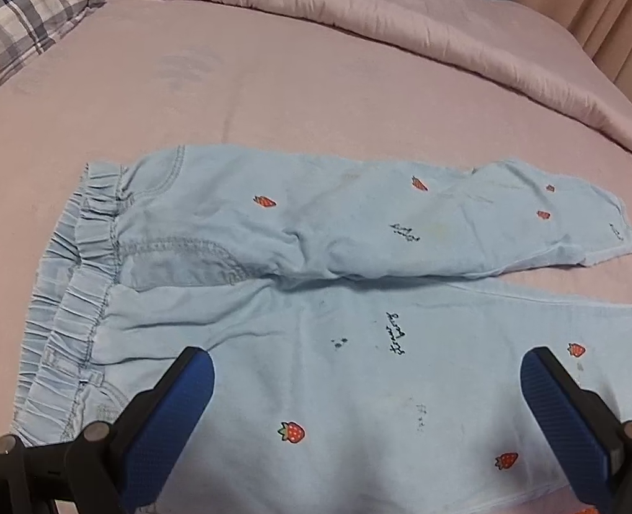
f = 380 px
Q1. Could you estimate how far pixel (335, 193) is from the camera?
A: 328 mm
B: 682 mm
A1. A: 328 mm

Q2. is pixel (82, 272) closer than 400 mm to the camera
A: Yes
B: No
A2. A: Yes

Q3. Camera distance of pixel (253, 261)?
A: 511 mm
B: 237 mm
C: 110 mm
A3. B: 237 mm

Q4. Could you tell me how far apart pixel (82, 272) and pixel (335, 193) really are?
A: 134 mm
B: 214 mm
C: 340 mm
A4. B: 214 mm

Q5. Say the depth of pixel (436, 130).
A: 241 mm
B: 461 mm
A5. B: 461 mm

